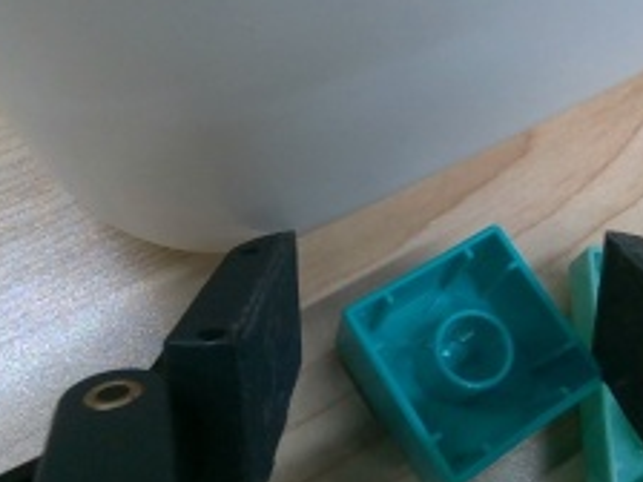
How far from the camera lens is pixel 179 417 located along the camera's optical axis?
0.072m

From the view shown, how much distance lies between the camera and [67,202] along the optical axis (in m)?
0.127

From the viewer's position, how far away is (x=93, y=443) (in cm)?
6.2

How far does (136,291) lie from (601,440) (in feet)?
0.292

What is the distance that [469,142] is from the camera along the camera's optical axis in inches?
4.40

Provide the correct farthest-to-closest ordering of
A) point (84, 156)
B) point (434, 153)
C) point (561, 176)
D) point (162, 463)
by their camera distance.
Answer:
point (561, 176), point (434, 153), point (84, 156), point (162, 463)

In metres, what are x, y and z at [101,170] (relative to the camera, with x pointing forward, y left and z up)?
(0.086, 0.029, 0.009)

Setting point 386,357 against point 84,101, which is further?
point 386,357

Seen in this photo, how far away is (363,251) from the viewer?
12.7 cm

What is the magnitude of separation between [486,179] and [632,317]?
0.194 feet

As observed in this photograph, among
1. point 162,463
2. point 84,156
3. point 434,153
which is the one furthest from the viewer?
point 434,153

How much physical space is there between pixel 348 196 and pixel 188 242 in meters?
0.025

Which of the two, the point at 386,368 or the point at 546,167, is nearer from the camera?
the point at 386,368

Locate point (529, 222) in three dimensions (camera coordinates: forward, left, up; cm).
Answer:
(13.2, -4.5, 0.4)

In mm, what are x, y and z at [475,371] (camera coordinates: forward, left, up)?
(100, -25, -21)

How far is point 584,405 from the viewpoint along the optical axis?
0.113m

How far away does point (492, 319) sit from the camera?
90 millimetres

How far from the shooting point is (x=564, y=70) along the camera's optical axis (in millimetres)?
106

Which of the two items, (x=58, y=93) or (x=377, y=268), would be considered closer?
(x=58, y=93)

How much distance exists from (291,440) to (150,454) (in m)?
0.055

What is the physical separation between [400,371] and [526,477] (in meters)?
0.035

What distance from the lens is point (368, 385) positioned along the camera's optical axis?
0.341 ft

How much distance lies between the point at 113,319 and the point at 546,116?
3.64 inches
